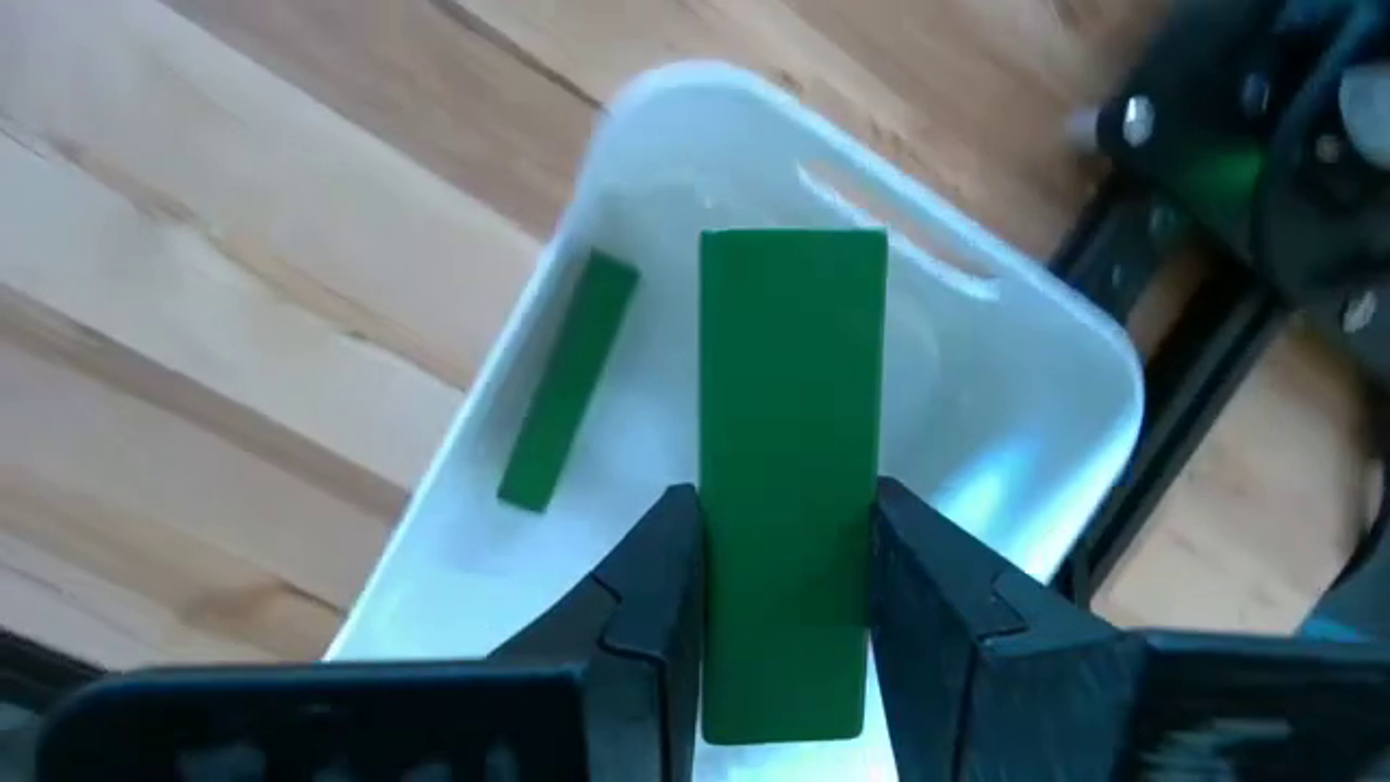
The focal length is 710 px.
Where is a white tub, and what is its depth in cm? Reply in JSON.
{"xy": [1043, 350], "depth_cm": 18.0}
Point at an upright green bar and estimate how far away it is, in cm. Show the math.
Pixel: (793, 478)
Endpoints: (700, 487), (876, 487)
Apparent size = 876 - 700 = 176 px
True size: about 2.3 cm
Depth = focal length * true size / apparent size = 710 * 2.3 / 176 = 9.3 cm
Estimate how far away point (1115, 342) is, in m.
0.157
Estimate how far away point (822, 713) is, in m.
0.097
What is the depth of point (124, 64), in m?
0.188
